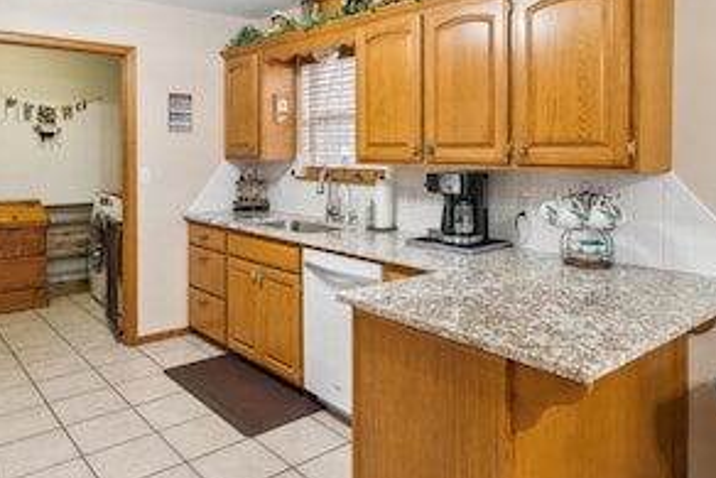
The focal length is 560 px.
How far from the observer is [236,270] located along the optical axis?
358 cm

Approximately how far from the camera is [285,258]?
3152mm

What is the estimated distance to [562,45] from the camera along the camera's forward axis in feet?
6.95

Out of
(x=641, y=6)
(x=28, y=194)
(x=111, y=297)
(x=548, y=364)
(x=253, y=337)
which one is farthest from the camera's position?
(x=28, y=194)

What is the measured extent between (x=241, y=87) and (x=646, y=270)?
2854mm

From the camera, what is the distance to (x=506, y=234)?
9.26 ft

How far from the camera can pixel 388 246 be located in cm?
284

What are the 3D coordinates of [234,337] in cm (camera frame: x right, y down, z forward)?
(-81, 60, 367)

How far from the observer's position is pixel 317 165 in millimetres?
3771

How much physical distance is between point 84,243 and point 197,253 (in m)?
2.17

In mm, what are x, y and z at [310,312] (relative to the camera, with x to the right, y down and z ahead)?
(-265, 365, 3045)

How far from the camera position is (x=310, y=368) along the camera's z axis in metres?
3.09

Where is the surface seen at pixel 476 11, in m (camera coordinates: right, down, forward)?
(0.52, -1.03, 2.38)

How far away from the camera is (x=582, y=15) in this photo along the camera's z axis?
2047 millimetres

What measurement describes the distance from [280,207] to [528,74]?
2.41m

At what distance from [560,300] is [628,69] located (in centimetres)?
89

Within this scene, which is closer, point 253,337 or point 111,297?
point 253,337

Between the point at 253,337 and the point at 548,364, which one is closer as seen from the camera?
the point at 548,364

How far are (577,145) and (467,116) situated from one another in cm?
53

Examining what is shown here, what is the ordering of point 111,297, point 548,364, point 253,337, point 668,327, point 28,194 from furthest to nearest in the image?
point 28,194 > point 111,297 > point 253,337 > point 668,327 > point 548,364

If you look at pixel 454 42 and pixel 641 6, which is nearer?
pixel 641 6

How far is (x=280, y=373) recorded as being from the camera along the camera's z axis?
330 cm

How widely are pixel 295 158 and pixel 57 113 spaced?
112 inches
